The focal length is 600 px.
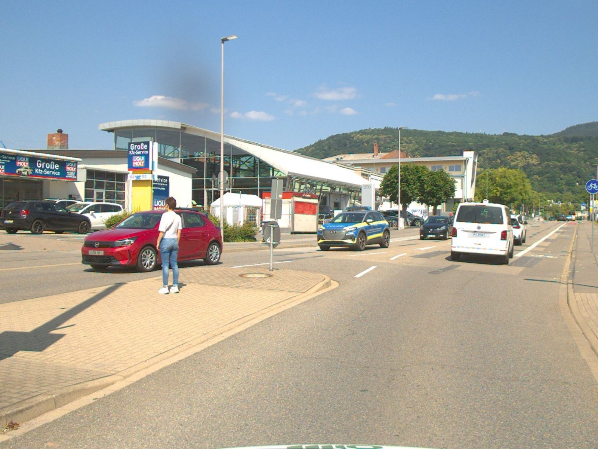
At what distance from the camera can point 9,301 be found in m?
9.96

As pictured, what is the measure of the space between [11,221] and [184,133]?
3495 centimetres

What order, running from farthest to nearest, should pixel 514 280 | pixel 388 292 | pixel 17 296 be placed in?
pixel 514 280, pixel 388 292, pixel 17 296

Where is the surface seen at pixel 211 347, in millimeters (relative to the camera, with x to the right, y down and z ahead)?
(-1021, 1372, 7084)

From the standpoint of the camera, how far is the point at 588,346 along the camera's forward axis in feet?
24.7

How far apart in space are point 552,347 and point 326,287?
540 centimetres

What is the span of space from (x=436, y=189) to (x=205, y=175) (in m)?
29.1

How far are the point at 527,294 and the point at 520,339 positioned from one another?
484cm

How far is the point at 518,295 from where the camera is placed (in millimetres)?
12374

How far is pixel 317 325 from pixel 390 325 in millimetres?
1036

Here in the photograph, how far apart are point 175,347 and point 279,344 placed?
4.07ft

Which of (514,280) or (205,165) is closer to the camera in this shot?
(514,280)

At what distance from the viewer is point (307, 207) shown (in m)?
43.7

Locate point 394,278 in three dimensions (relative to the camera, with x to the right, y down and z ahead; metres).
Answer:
(2.27, 1.22, 14.31)

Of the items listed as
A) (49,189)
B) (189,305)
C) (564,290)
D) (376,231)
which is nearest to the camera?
(189,305)

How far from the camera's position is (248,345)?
7196 mm

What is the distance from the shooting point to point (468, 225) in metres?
19.8

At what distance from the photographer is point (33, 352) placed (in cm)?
666

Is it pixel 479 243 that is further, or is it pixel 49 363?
pixel 479 243

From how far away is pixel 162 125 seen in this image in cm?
6006

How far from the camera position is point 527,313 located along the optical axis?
9.91m

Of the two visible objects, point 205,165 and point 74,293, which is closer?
point 74,293

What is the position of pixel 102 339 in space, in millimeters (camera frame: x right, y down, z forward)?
(-2380, 1334, 7347)
